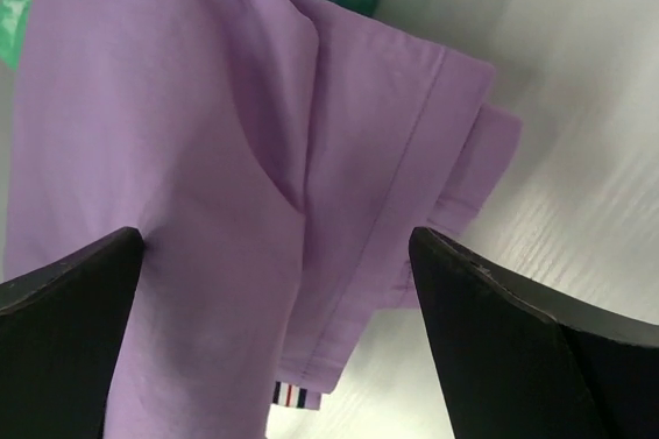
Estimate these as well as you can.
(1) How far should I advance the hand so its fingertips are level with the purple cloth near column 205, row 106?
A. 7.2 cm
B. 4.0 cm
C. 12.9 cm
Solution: B. 4.0 cm
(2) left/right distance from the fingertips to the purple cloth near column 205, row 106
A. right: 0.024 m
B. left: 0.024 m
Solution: B. left: 0.024 m
